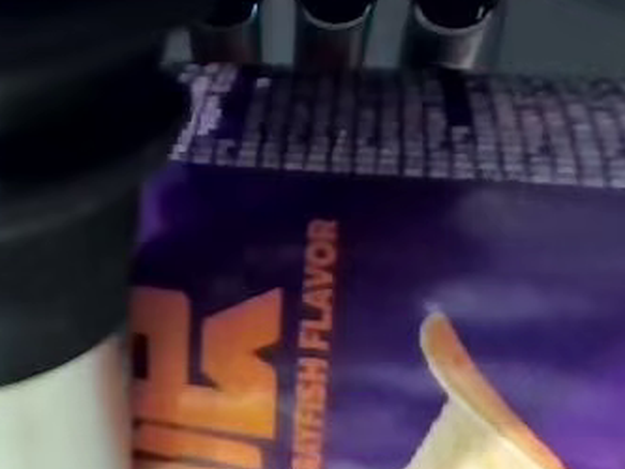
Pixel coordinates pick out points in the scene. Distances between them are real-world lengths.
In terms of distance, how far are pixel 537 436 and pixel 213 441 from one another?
0.045 metres

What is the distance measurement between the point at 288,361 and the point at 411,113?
4.1 centimetres

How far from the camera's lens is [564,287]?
78 millimetres

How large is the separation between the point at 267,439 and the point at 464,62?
0.091m

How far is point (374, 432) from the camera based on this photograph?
0.084 metres

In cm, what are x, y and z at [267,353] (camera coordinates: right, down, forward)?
(-0.6, 1.7, 7.9)

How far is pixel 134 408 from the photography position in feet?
0.266

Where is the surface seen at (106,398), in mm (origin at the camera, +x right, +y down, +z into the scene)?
(-25, 20, 66)

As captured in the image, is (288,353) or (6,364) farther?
(288,353)

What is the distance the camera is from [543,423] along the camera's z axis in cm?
8.2

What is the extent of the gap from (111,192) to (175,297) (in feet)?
0.095

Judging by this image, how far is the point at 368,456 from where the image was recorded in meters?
0.085

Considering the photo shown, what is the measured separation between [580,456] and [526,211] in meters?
0.035

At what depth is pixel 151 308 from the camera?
77 millimetres

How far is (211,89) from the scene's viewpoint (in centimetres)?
9.0

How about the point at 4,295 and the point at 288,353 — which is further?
the point at 288,353

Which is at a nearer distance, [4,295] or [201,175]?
[4,295]

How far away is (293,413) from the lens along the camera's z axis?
8.2 cm

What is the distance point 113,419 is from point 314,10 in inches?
3.30

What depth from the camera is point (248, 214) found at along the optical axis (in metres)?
0.077

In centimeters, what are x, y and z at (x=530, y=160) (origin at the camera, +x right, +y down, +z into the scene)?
(2.9, -1.0, 8.4)
